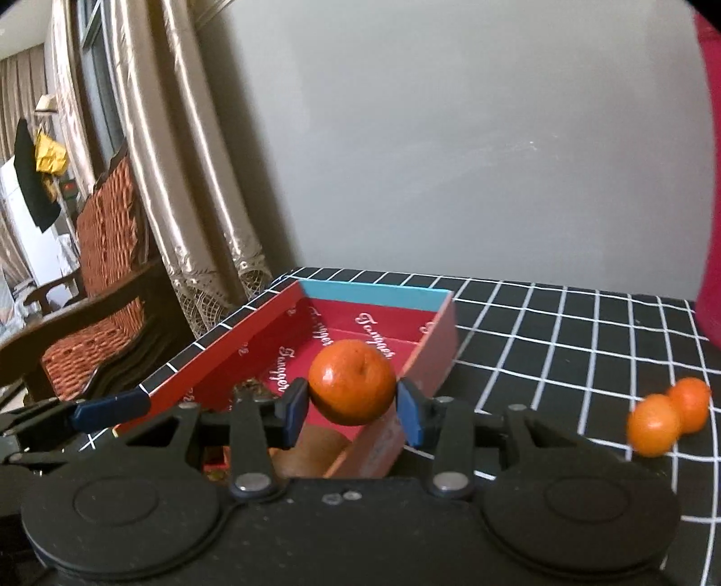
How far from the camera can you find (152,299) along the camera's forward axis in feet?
2.249

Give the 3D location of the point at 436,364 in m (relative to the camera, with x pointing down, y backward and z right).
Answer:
(0.042, -0.235, 0.062)

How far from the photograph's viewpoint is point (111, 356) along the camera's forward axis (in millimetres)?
641

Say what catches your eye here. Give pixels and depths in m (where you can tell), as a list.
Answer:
- checked tablecloth [563, 325]: 0.268 m
- orange [353, 382]: 0.128 m
- red box [433, 352]: 0.225 m
- chair [108, 253]

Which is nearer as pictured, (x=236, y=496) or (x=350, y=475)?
(x=236, y=496)

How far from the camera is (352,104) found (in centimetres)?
40.0

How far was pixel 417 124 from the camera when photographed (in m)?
0.366

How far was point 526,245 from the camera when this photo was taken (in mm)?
361

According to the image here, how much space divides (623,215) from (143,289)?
2.712 feet

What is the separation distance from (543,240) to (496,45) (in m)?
0.234

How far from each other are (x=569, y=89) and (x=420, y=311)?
286 millimetres

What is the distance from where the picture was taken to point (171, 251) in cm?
57.2

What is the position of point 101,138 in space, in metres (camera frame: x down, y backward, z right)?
(-0.955, -1.309, -1.411)

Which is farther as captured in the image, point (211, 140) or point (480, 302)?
point (211, 140)

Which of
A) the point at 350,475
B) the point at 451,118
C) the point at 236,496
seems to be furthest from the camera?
the point at 451,118

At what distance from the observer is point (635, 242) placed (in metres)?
0.266

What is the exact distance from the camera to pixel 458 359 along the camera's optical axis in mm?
274

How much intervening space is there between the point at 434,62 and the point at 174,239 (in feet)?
1.686
